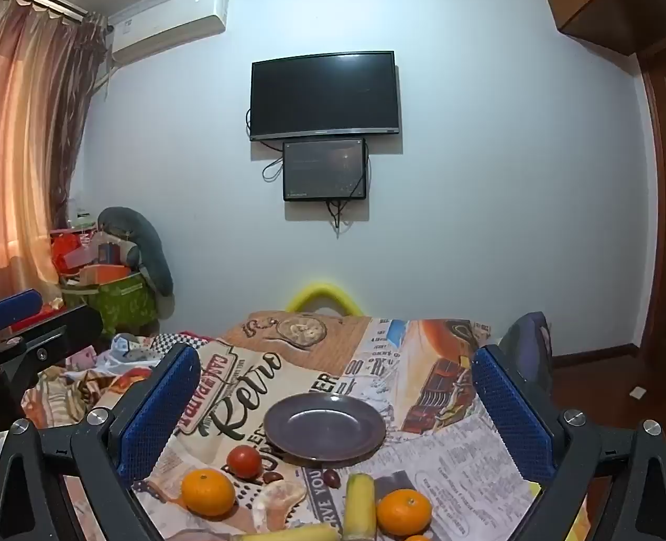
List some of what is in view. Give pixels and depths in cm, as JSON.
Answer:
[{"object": "tomato", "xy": [243, 462], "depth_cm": 36.7}, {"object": "cloth-covered table", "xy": [449, 372], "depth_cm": 63.2}, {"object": "peeled pomelo wedge", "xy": [279, 501], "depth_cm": 31.8}, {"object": "dark purple plate", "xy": [326, 428], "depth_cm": 49.0}]

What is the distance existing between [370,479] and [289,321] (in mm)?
552

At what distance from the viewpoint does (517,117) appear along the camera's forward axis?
1.341m

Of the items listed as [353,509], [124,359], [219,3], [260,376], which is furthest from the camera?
[219,3]

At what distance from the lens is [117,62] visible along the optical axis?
1.507m

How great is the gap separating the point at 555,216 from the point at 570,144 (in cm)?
42.2

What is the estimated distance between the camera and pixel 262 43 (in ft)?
4.661

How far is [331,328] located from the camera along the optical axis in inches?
33.81

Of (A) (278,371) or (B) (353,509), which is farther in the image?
(A) (278,371)

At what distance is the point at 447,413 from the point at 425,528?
0.247 meters

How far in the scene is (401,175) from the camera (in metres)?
1.480

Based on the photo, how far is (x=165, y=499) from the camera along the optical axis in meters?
0.296

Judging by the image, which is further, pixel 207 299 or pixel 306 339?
pixel 207 299

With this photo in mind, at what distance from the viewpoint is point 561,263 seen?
1.452 m

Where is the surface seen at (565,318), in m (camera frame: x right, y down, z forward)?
(1.334, 0.293, 1.508)

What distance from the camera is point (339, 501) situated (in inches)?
13.19

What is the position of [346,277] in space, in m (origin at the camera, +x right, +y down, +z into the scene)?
(0.067, 0.032, 1.604)

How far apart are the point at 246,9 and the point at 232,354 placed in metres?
1.845
